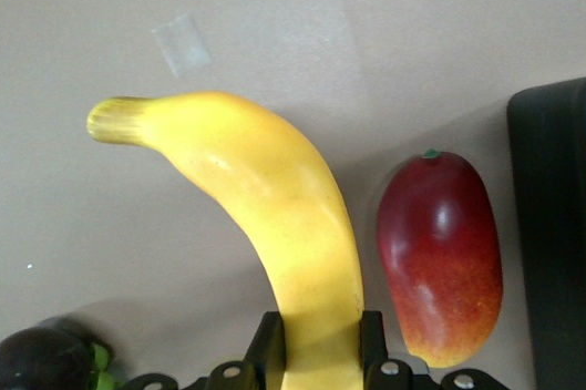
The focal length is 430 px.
### If the camera turned away from the red fruit located at (437, 231) by mistake, from which edge of the view would the red fruit located at (437, 231) leave, right or left?
Right

### Which way would you flick the banana, left or right from the camera's view, to shrink its gap to the red fruit located at (437, 231)?
Right

### A person facing toward the camera: which side of the dark purple round fruit located at (42, 366) is the banana on for them, right or left?
Left

### Would the dark purple round fruit located at (42, 366) need a longer hook than the banana to pull it in to the camera?
Yes

